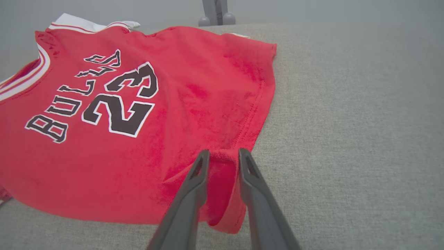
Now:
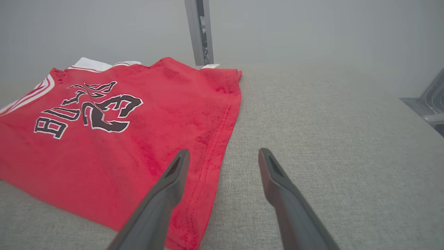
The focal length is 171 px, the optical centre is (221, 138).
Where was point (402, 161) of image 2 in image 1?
out of view
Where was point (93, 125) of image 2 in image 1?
moved
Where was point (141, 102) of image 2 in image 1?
moved
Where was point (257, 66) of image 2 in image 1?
[284, 32]
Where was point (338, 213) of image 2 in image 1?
out of view
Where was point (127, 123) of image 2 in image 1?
moved
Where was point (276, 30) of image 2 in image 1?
out of view
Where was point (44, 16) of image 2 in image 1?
out of view
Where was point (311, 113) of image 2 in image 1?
[353, 127]
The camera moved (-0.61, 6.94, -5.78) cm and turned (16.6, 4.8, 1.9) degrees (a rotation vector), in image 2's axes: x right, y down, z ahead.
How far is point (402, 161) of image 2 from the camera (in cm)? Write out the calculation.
Match in image 1: out of view, so can't triangulate
Depth by eye: about 17.6 cm
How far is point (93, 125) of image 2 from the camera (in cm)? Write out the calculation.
Match in image 1: it moved, so can't triangulate
Depth by eye: about 22.0 cm
